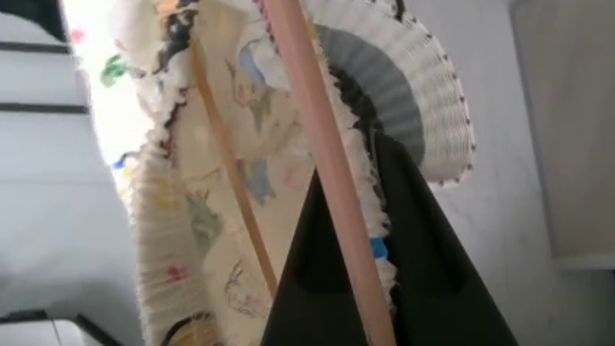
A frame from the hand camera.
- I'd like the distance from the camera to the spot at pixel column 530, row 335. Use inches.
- I'd say 49.3in.
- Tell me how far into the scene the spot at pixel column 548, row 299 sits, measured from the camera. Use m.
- About 1.285m.
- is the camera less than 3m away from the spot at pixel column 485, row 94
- Yes.
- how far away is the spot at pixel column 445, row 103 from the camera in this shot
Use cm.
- 84.8cm from the camera.
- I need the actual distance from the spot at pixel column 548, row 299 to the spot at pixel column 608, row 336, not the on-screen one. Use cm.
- I'd say 21.3cm.
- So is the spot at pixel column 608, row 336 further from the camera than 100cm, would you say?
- Yes.
